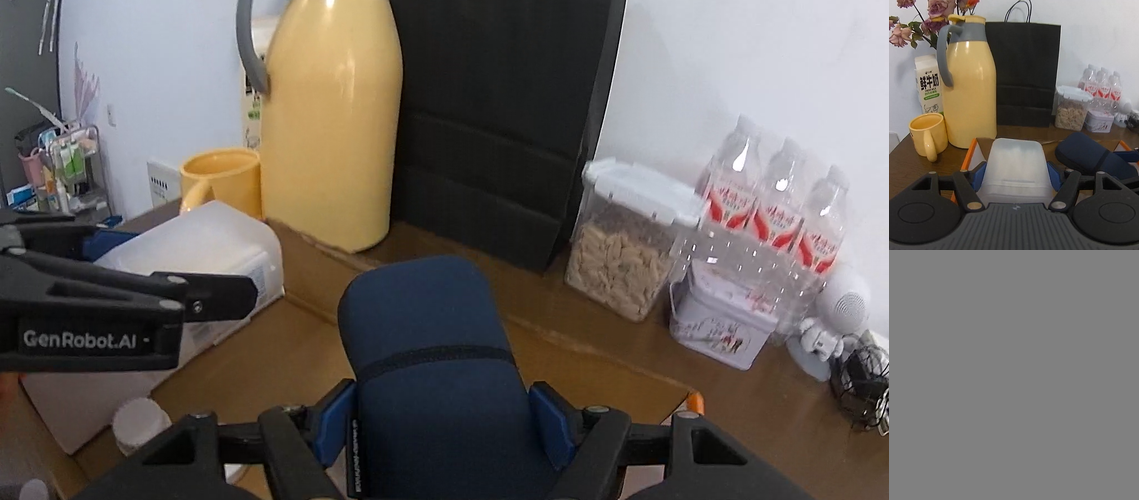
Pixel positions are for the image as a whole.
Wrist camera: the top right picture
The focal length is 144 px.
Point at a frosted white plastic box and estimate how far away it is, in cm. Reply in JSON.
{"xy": [1016, 163], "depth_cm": 13.1}
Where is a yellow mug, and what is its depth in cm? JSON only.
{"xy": [927, 135], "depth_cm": 25.9}
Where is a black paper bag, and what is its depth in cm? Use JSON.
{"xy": [1026, 73], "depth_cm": 39.9}
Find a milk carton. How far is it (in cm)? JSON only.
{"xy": [928, 85], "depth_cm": 34.6}
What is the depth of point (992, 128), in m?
0.369
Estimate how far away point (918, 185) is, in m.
0.071
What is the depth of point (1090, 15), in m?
0.372
